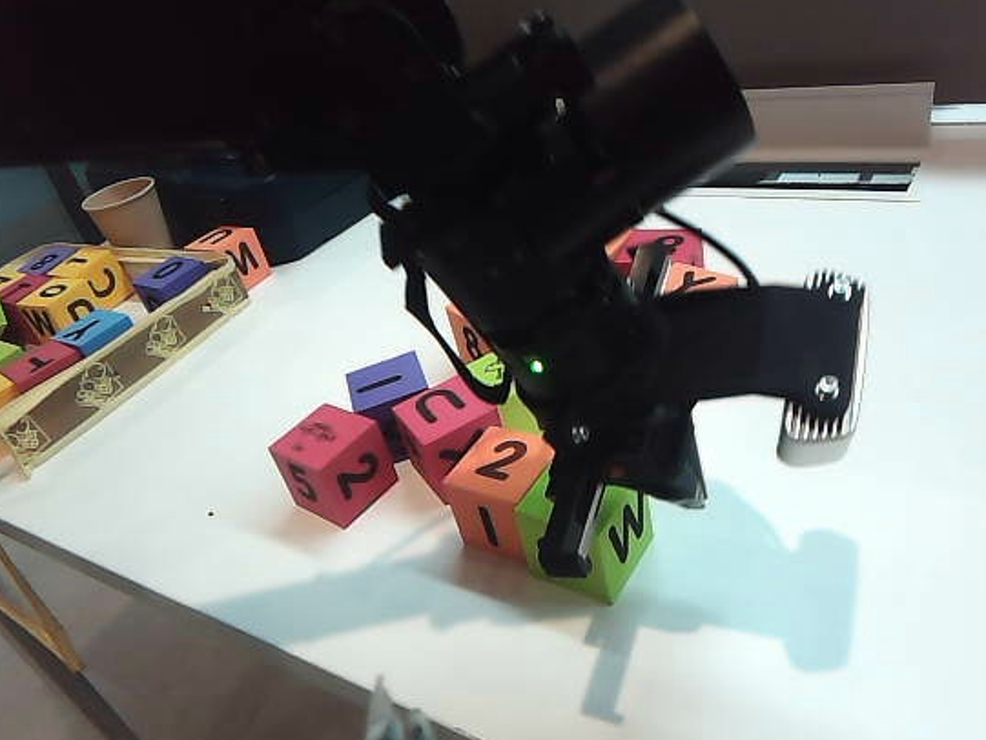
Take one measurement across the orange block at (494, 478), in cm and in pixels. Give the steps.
Actual size ≈ 6.7 cm
Endpoints: (477, 545), (508, 429)
Size in the image = sqrt((508 - 477)^2 + (545 - 429)^2) = 120 px
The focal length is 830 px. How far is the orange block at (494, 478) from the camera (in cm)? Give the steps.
Distance = focal length * actual size / size in the image = 830 * 6.7 / 120 = 46.3 cm
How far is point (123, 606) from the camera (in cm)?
155.3
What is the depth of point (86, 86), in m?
0.229
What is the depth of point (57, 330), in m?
0.795
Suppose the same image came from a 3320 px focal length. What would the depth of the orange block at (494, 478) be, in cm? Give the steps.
Distance = focal length * actual size / size in the image = 3320 * 6.7 / 120 = 185.4 cm
